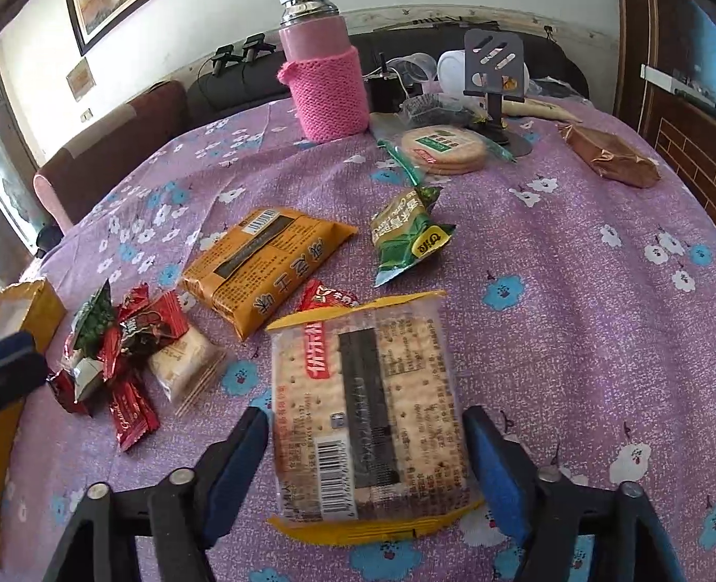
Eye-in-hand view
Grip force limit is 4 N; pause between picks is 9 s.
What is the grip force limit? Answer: 4 N
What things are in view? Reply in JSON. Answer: ["gripper", "packet of crackers", "orange packet", "green packet", "red wrapped sweets", "pink flask", "black stand", "brown packet", "flowered cloth", "sofa", "picture frame"]
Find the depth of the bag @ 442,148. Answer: 24.5 cm
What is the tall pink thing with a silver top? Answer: It is a pink flask in a knitted cover.
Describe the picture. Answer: A gripper reaches towards a clear packet of crackers on a flowered purple cloth, with other wrapped snacks and a pink flask around it.
